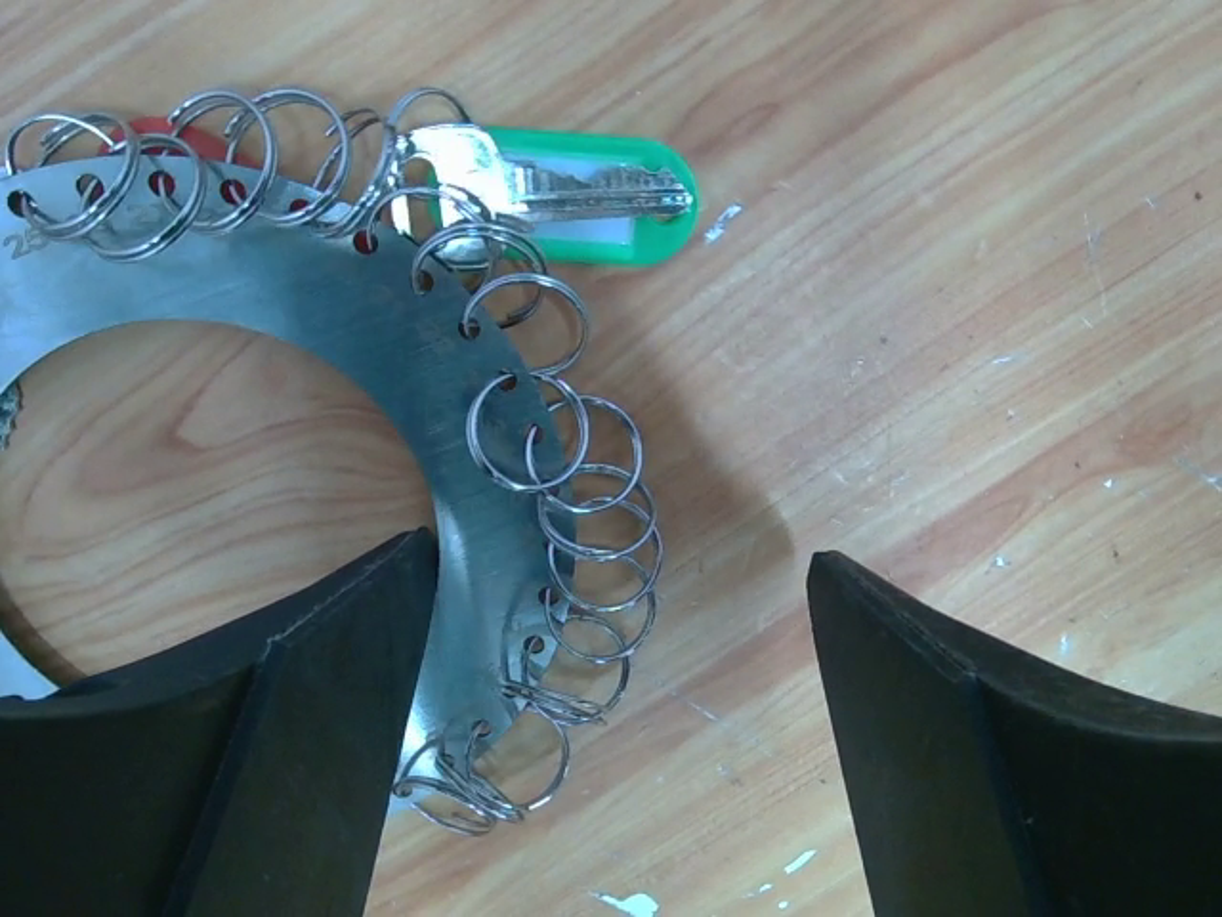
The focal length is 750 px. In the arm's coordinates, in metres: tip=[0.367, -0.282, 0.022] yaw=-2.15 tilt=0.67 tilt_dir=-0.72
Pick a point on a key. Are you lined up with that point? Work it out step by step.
Key: at (596, 199)
Spot straight below the gripper: (616, 547)
Gap right in the image ≈ -0.006 m
Gap up in the image ≈ 0.068 m
Image right, in the arm's axes = (cos(yaw), sin(yaw)) = (cos(-2.15), sin(-2.15)) = (-0.547, -0.837)
Image up, in the arm's axes = (-sin(yaw), cos(yaw)) = (0.837, -0.547)
Move = gap right × image right + gap up × image up = -0.006 × (-0.547, -0.837) + 0.068 × (0.837, -0.547) = (0.060, -0.032) m
Goal = tip + move = (0.367, -0.282) + (0.060, -0.032) = (0.427, -0.314) m
Length of the move = √(0.060² + (-0.032)²) = 0.068 m
Lined up (within 0.02 m)? 0.068 ≥ 0.02, so no
